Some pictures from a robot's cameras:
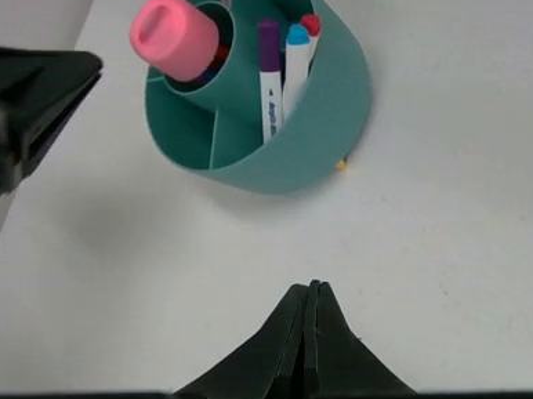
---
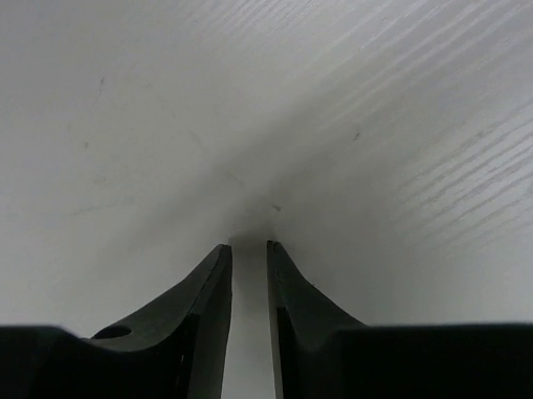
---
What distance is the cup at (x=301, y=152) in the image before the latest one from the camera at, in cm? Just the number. 35.3
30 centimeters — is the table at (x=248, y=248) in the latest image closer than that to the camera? Yes.
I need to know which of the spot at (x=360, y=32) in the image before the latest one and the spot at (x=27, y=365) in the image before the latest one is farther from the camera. spot at (x=27, y=365) in the image before the latest one
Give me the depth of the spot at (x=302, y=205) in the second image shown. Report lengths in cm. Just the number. 14.1
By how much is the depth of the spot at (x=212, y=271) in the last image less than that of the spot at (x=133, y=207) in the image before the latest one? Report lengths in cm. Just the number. 42.7
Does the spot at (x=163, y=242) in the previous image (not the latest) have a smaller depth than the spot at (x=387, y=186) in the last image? No.
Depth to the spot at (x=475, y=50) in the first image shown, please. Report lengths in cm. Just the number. 36.1
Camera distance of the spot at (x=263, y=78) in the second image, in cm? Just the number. 12.7
